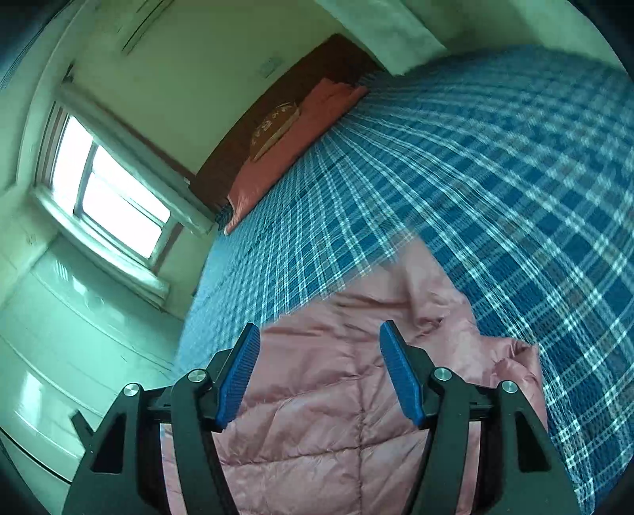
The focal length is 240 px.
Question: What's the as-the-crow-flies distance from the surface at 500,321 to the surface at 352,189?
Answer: Close to 0.368 m.

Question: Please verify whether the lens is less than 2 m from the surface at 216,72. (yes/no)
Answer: yes

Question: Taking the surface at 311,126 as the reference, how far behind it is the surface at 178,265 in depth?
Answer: That's about 1.028 m.

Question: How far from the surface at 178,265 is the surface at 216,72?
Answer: About 1.724 m apart.

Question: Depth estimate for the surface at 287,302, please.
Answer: That's 0.394 m.

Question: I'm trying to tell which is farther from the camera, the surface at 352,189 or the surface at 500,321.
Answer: I think the surface at 352,189.

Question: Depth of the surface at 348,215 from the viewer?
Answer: 0.405 m.

